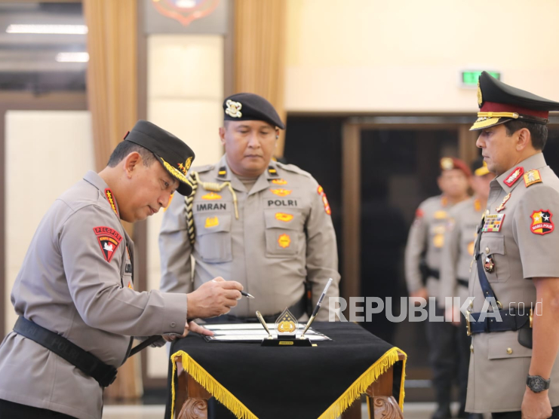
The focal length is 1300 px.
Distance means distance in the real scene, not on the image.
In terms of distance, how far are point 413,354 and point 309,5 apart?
292 cm

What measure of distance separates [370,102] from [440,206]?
939 mm

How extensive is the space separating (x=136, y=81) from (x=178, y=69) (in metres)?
0.32

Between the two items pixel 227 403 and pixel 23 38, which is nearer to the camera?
pixel 227 403

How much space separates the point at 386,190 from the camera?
34.1ft

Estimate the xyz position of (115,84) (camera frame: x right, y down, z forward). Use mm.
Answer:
(-1149, -872, 9085)

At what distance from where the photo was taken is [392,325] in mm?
10722

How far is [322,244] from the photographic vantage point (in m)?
5.50

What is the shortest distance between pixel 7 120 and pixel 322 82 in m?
2.30

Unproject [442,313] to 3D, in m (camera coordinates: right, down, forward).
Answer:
(1.14, 0.73, 9.09)

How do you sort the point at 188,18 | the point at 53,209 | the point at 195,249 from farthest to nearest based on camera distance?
1. the point at 188,18
2. the point at 195,249
3. the point at 53,209

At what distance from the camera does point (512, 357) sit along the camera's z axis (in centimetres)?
392

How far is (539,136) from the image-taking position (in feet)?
13.5

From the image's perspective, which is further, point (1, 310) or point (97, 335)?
point (1, 310)

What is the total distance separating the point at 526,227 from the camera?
12.5 ft

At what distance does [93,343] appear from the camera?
355 cm

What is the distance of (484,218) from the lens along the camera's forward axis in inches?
167

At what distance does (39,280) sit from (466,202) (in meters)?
5.86

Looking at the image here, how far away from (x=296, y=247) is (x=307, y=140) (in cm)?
517

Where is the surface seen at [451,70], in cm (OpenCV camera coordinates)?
(128, -104, 970)

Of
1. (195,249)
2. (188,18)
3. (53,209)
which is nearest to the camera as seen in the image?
(53,209)

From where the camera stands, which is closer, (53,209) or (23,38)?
(53,209)

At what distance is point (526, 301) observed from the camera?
12.8 ft
